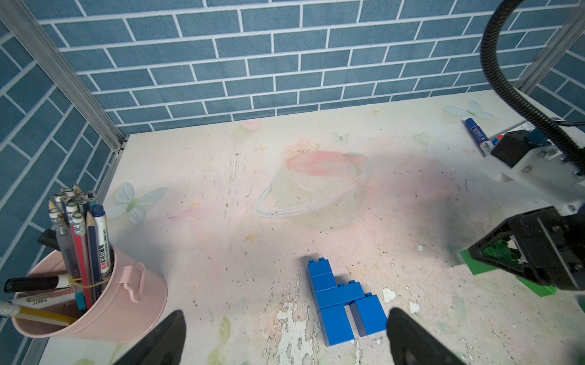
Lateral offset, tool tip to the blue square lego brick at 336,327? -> Right: 0.063 m.
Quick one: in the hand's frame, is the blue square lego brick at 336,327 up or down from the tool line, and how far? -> Down: 0.166 m.
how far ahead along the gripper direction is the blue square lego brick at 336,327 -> About 0.096 m.
